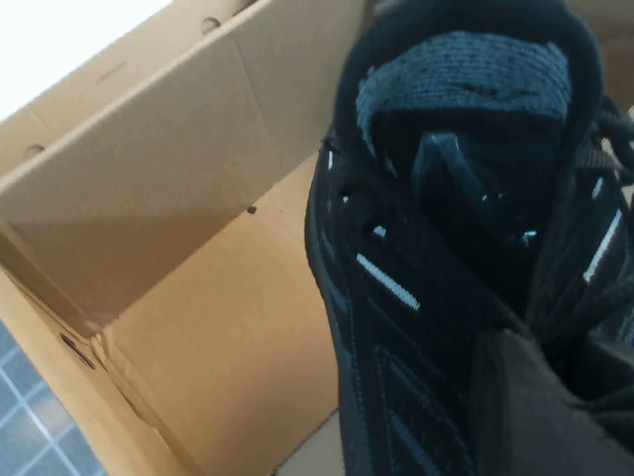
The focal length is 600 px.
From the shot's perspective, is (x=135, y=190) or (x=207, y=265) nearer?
(x=135, y=190)

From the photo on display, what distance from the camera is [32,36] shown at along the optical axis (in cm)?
46.6

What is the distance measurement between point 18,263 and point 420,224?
0.28 meters

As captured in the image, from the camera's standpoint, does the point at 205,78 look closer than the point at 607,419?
No

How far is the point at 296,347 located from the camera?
1.189 feet

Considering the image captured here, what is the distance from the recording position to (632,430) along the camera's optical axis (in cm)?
9.3

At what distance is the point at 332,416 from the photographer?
13.13 inches

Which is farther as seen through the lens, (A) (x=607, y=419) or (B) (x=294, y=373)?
(B) (x=294, y=373)

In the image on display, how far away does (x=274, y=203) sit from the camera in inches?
17.00

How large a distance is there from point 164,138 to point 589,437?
12.56 inches

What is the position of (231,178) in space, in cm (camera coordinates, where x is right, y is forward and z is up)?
(-5.6, 40.6, 5.0)

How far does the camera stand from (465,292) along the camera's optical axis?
0.380 feet

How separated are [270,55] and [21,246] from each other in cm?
18.5

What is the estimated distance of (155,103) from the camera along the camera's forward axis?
0.34 meters

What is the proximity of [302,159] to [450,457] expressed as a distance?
35.2 centimetres

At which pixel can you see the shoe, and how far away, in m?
[426, 249], 0.119 m

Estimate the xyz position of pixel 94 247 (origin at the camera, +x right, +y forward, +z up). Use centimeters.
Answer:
(-13.0, 35.7, 0.2)

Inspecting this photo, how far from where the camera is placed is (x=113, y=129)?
329mm
